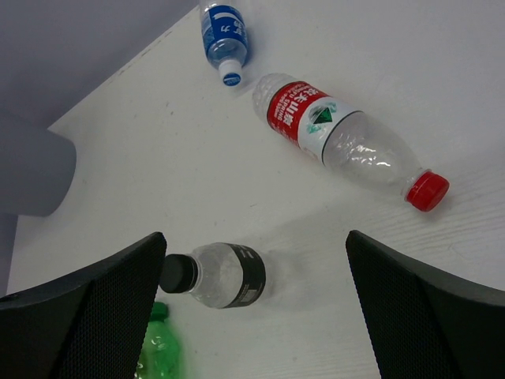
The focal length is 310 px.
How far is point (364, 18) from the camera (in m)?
0.371
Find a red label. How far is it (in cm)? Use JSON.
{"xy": [289, 103], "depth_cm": 32.1}
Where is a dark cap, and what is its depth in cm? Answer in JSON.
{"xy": [179, 274], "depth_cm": 24.6}
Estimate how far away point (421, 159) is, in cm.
29.7
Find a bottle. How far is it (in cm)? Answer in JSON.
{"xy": [349, 142], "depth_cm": 28.0}
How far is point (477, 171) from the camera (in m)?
0.269
